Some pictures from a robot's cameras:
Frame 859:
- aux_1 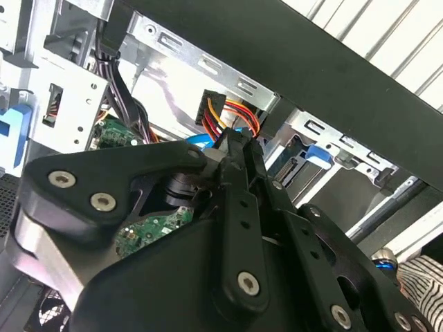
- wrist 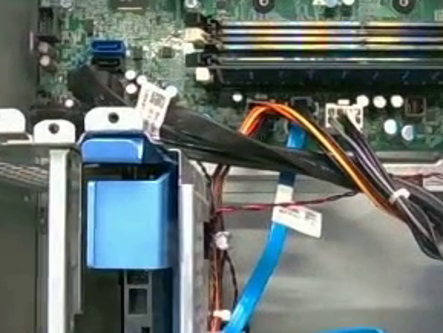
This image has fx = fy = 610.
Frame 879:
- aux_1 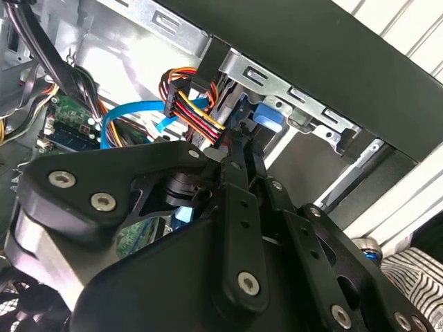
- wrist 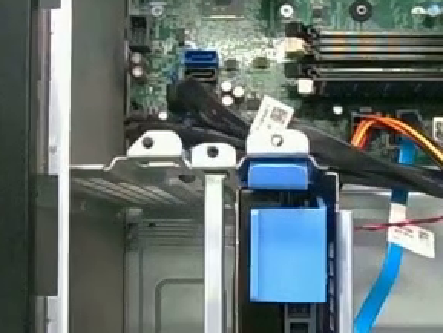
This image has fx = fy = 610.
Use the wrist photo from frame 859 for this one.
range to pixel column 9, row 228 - 30 cm
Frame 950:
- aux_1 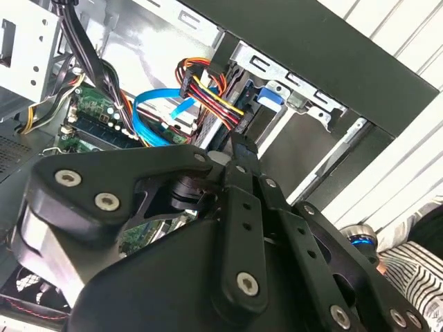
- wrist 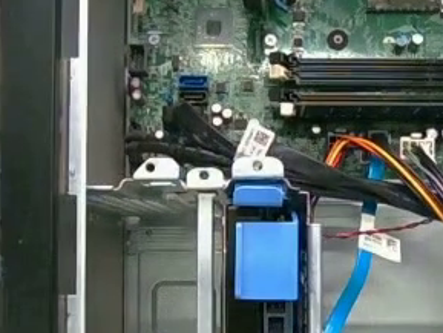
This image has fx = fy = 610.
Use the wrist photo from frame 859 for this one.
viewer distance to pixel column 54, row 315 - 18 cm
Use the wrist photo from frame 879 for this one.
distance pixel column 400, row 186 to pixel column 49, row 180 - 15 cm
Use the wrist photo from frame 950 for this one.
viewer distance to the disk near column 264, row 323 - 20 cm
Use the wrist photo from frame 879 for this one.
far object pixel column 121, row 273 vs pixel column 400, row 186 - pixel column 121, row 273
